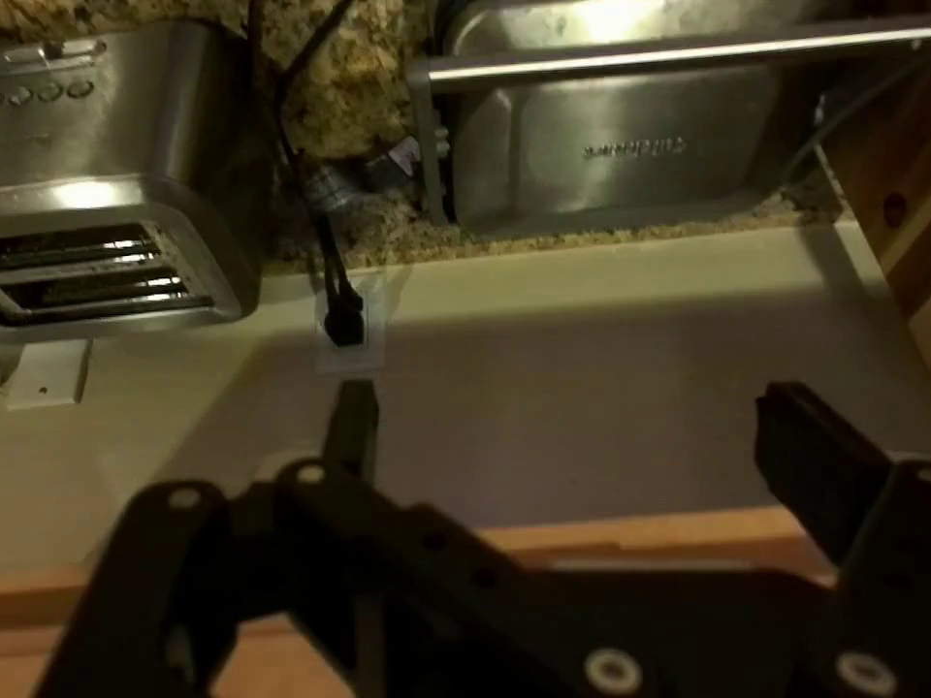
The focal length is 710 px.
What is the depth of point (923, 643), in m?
0.073
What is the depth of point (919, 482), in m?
0.114
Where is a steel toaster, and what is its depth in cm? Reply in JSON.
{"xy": [65, 209], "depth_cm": 49.6}
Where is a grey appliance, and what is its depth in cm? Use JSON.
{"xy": [616, 112], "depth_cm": 51.3}
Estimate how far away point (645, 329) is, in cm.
67.5
